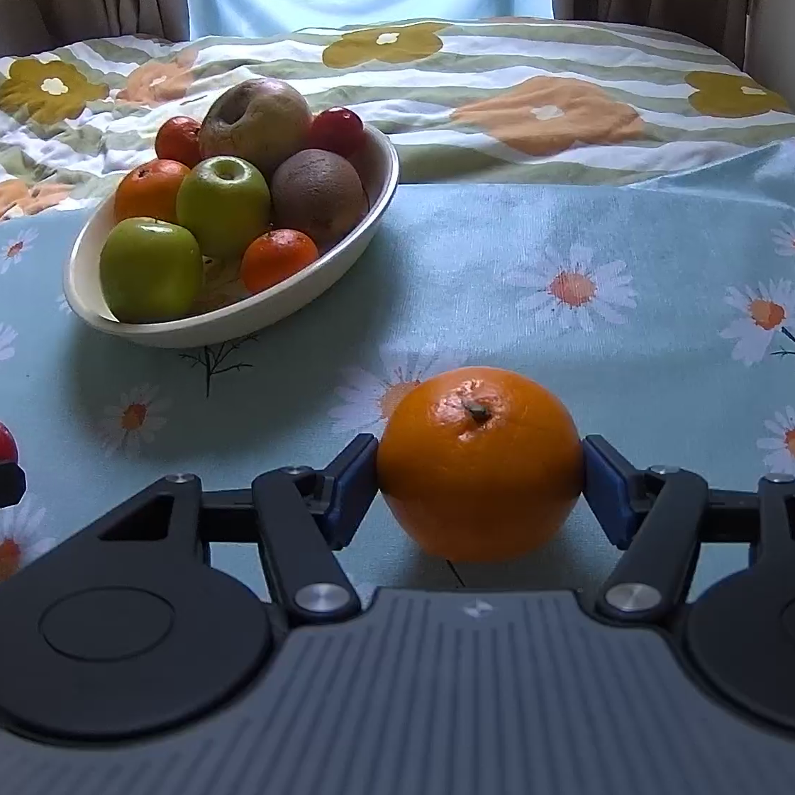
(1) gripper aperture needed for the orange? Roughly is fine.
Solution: 49 millimetres.
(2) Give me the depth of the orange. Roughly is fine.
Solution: 115 millimetres.
